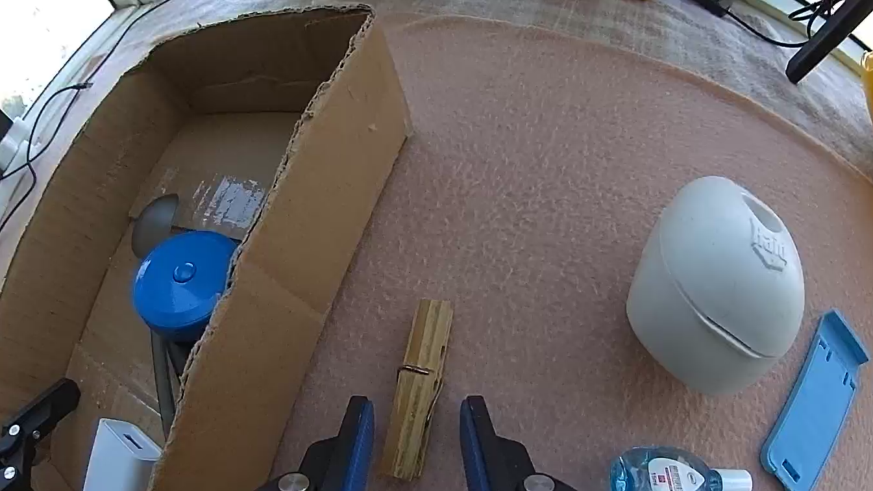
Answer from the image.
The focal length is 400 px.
the wooden clothespin real-world length: 2 inches
the wooden clothespin/the cardboard box closer to camera: the wooden clothespin
